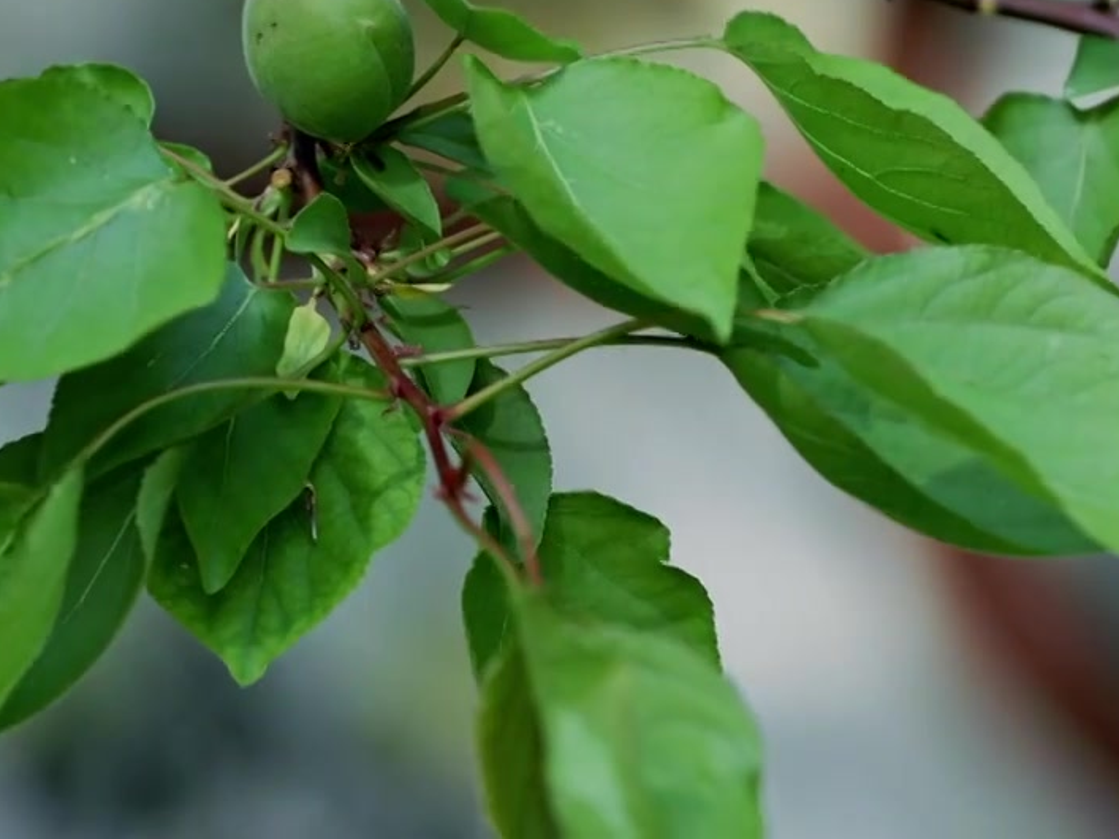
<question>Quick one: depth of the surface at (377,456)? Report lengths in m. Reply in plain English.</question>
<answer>The distance between the lens and the surface at (377,456) is 0.223 metres.</answer>
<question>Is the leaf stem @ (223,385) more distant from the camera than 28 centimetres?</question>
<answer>Nope</answer>
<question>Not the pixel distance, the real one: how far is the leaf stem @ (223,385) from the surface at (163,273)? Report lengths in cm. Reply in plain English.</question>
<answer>distance from the leaf stem @ (223,385) to the surface at (163,273) is roughly 2.6 centimetres</answer>
